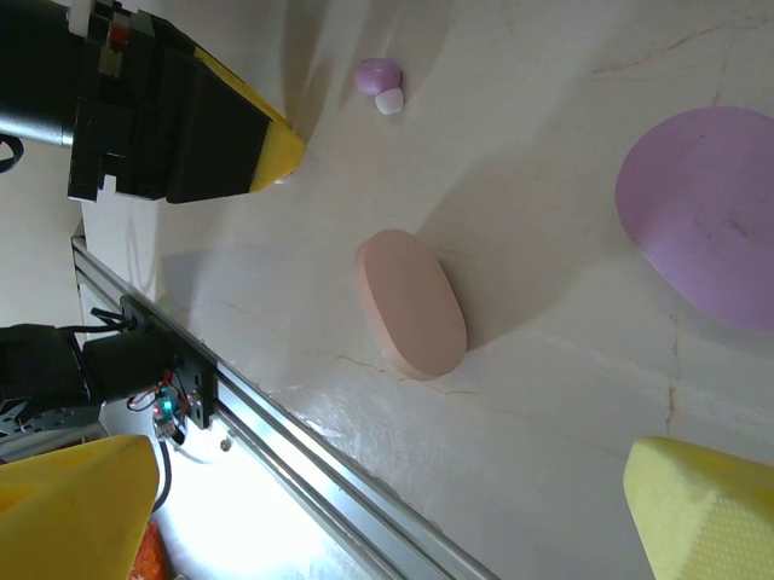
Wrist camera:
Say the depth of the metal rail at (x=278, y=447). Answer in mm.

Around 352 mm.

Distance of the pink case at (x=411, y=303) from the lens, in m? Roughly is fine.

Around 0.18 m.

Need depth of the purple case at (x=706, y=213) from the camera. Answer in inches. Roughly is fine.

Around 5 in.

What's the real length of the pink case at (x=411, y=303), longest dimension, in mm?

Around 59 mm.

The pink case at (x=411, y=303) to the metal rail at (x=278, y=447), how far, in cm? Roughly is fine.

Around 23 cm.

